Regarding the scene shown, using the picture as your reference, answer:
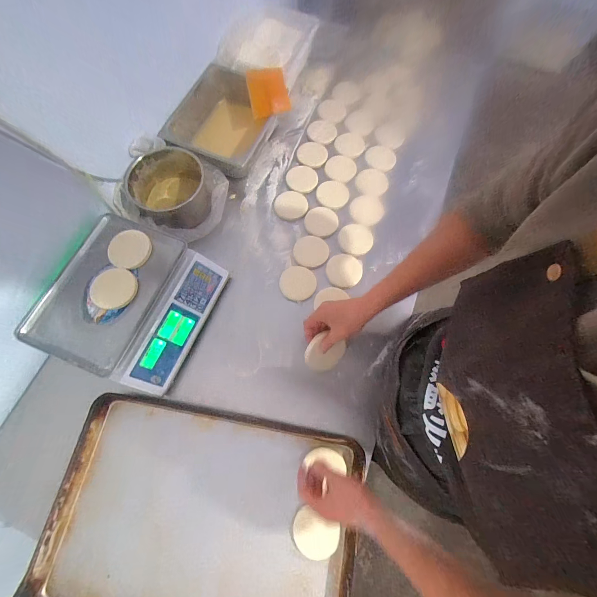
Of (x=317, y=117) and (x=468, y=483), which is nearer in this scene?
(x=468, y=483)

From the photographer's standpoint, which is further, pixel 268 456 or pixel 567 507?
pixel 268 456

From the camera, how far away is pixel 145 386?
0.609 metres

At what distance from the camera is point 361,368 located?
708 mm

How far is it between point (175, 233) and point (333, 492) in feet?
2.257

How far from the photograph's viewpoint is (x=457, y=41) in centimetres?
73.3

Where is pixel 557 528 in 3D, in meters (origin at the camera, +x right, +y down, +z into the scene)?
(0.180, 0.160, 0.194)

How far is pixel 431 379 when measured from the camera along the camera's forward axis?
382 millimetres

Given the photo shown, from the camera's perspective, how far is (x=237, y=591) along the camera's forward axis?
0.548 meters

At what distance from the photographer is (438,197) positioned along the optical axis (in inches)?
34.73

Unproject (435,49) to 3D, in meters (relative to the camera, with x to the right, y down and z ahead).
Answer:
(0.366, -0.665, 0.744)

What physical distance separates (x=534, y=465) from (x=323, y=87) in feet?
4.201

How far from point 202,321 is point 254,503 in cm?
42.3

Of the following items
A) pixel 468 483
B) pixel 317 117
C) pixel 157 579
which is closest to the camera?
pixel 468 483

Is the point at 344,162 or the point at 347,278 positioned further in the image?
the point at 344,162

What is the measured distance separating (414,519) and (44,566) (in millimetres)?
694

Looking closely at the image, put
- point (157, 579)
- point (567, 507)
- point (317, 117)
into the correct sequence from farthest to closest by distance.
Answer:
point (317, 117), point (157, 579), point (567, 507)

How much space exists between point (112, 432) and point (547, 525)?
73.2 cm

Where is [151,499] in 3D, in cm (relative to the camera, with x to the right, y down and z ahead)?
(-31.3, 42.9, 59.3)

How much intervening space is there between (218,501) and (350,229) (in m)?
0.740

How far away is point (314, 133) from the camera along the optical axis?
2.985 feet

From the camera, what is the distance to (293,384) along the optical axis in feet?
2.346

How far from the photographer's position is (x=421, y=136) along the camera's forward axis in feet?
3.007
